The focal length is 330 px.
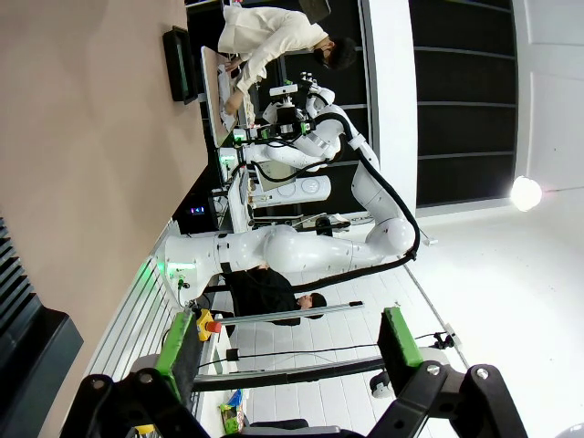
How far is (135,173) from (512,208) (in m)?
6.297

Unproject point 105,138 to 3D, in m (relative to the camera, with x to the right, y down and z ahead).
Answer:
(-0.242, -0.111, 0.372)

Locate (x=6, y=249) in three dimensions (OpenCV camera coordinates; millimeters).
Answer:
(-198, 18, 168)

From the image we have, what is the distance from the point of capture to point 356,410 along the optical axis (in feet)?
7.654

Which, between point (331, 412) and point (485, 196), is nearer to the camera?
point (331, 412)

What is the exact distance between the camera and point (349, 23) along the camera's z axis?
407.6 cm

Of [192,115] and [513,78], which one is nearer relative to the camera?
[192,115]

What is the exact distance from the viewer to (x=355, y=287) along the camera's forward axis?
393.0 centimetres

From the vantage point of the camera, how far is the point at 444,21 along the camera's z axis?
4.004m

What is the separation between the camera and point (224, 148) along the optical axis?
6.404ft

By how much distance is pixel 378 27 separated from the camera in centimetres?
390.1

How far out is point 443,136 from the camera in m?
4.779

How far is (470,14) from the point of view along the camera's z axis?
3950 millimetres

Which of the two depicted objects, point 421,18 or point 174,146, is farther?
point 421,18

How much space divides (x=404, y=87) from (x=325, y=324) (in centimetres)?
341.5

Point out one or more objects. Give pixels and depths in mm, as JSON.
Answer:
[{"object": "board", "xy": [183, 67], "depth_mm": 659}]

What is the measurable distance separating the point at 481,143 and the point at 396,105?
5.939ft

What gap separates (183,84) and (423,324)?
128.41 inches
